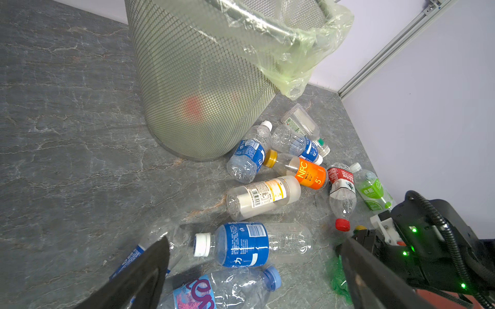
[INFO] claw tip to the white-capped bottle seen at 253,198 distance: 22.7 centimetres
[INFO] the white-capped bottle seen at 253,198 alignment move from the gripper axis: 0.8 centimetres right; 12.7 centimetres down
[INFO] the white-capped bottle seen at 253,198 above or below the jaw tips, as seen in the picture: above
